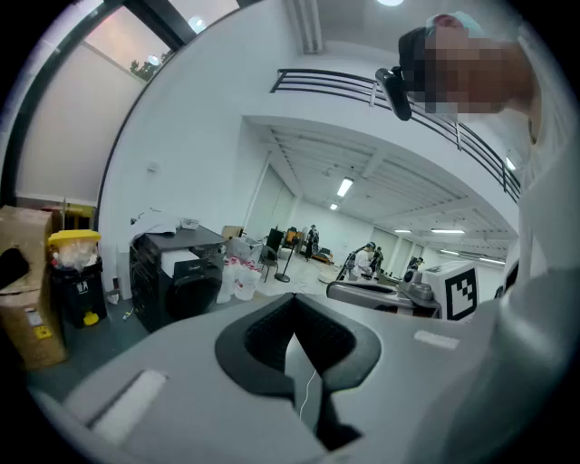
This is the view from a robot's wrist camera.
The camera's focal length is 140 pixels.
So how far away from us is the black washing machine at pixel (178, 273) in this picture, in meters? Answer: Estimated at 0.515 m.
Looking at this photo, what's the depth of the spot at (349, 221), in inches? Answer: It's about 218.0 in away.
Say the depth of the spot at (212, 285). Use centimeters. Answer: Its depth is about 94.8 cm.
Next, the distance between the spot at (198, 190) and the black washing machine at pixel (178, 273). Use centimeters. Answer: I get 133.6 cm.
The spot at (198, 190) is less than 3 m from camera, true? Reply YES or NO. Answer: YES
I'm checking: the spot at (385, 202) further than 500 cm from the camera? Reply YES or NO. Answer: NO
